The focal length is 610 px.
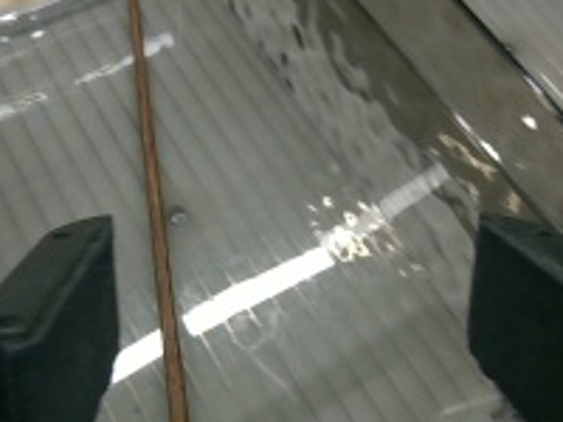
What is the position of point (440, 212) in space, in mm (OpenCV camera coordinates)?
(56, 1, 219)

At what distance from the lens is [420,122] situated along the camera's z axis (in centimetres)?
20.5

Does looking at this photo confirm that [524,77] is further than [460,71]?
No

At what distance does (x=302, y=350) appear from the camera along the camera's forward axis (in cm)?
22.8

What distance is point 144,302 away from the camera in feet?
0.746

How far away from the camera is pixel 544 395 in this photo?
0.279 feet

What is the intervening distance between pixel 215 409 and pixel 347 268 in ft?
0.245

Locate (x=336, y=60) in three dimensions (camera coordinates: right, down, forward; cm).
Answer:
(2.0, -5.7, 23.2)

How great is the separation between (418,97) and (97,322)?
0.470ft

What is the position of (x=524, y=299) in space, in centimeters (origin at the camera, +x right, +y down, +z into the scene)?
(3.4, 1.3, 8.9)

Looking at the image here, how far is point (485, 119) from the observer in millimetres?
220

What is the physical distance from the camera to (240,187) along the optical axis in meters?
0.253

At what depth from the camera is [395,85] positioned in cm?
20.8

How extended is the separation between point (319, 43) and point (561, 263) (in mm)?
171

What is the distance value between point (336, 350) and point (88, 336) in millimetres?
157

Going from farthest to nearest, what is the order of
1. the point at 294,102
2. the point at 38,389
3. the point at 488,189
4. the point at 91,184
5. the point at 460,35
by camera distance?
the point at 294,102 → the point at 91,184 → the point at 460,35 → the point at 488,189 → the point at 38,389

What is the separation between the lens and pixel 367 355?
0.230 m

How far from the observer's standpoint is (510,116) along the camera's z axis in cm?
21.0

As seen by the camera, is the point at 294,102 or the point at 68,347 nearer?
the point at 68,347

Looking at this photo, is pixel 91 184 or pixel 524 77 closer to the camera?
pixel 524 77

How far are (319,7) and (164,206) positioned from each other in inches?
3.83

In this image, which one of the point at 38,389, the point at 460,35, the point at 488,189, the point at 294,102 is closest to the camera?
the point at 38,389

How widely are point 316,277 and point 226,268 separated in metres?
0.035
